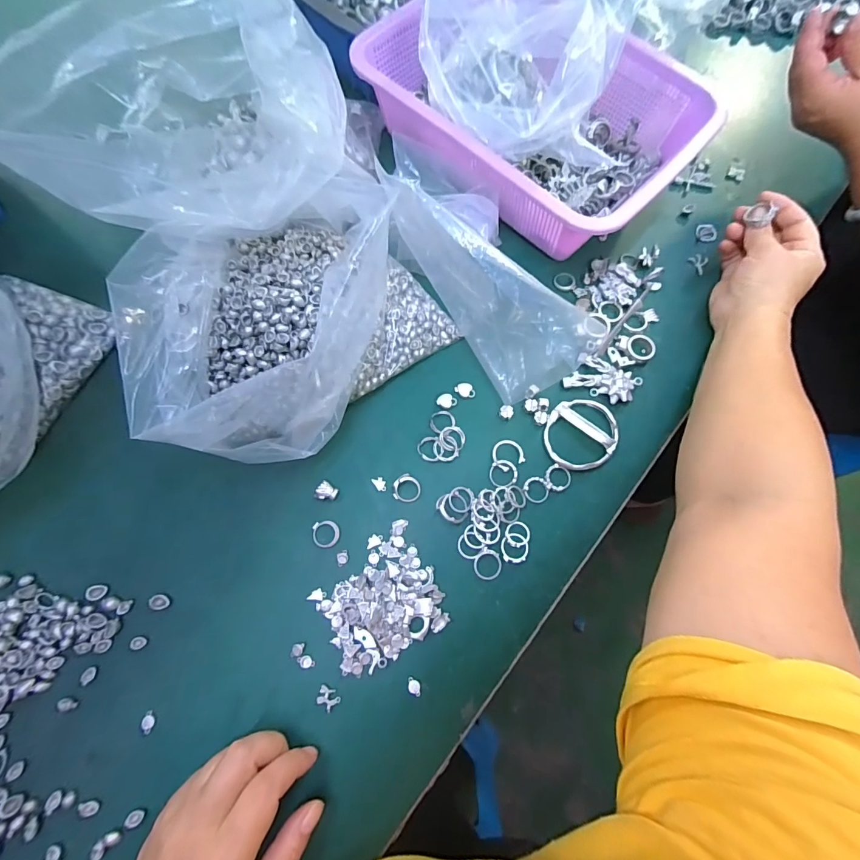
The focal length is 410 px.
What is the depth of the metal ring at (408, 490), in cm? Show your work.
Edges: (407, 473), (407, 503)
Actual span ≈ 2.4 cm
Apparent span = 503 − 473 = 30 px
Distance = focal length × actual span ÷ apparent span = 410 × 2.4 ÷ 30 = 32.8 cm
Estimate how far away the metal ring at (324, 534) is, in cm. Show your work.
Edges: (326, 520), (326, 549)
Actual span ≈ 2.3 cm
Apparent span = 549 − 520 = 29 px
Distance = focal length × actual span ÷ apparent span = 410 × 2.3 ÷ 29 = 32.5 cm
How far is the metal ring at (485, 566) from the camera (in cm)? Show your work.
Edges: (487, 548), (487, 581)
Actual span ≈ 2.5 cm
Apparent span = 581 − 548 = 33 px
Distance = focal length × actual span ÷ apparent span = 410 × 2.5 ÷ 33 = 31.1 cm
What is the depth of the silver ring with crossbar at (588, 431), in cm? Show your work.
Edges: (542, 435), (618, 435)
Actual span ≈ 6.5 cm
Apparent span = 618 − 542 = 76 px
Distance = focal length × actual span ÷ apparent span = 410 × 6.5 ÷ 76 = 35.1 cm
